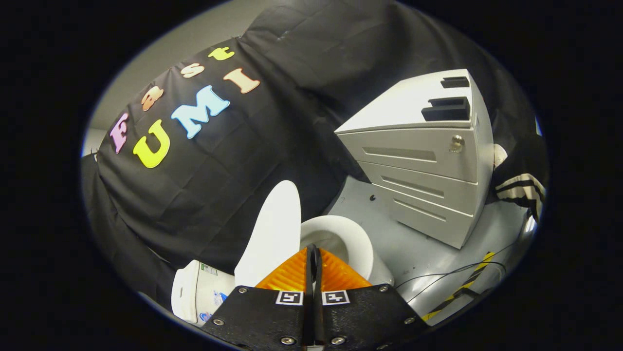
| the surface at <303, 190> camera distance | 109.1 cm |
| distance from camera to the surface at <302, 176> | 108.3 cm |
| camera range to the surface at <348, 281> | 8.3 cm |
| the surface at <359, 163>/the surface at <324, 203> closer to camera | the surface at <359, 163> |
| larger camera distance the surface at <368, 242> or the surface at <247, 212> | the surface at <247, 212> |
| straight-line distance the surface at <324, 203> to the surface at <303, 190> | 22.1 cm |
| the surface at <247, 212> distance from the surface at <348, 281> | 94.4 cm |
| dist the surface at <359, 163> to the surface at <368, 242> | 31.7 cm |
